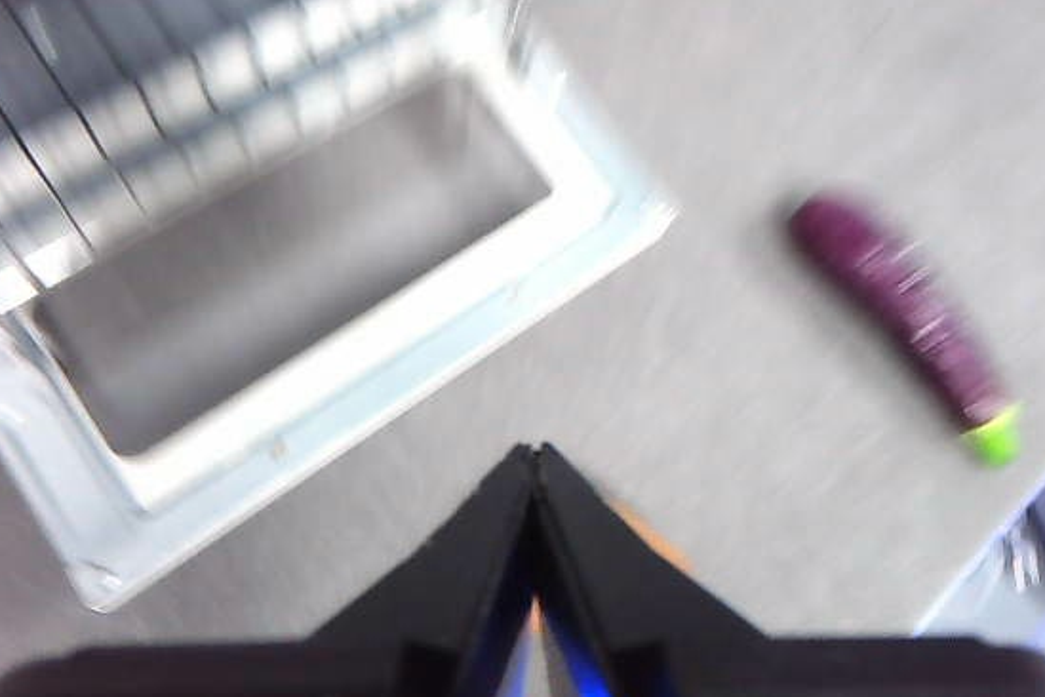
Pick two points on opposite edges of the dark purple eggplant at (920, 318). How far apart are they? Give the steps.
Actual size ≈ 3.6 cm
Edge pixels: (892, 343), (945, 297)
Apparent size = sqrt((945 - 892)^2 + (343 - 297)^2) = 70 px
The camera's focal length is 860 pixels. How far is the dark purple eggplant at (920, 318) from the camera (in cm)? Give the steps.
Depth = focal length * actual size / apparent size = 860 * 3.6 / 70 = 44.2 cm
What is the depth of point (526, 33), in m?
0.44
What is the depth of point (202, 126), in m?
0.40
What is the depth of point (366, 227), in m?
0.44
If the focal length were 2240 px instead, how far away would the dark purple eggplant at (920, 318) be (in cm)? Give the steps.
Depth = focal length * actual size / apparent size = 2240 * 3.6 / 70 = 115.2 cm
